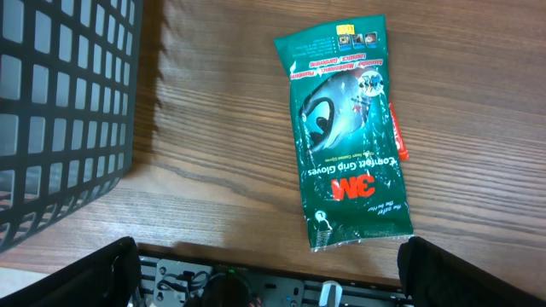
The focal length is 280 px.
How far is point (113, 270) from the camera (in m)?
0.08
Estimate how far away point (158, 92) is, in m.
0.38
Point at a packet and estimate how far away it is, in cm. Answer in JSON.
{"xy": [333, 55], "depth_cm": 34.0}
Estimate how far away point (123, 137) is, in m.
0.34
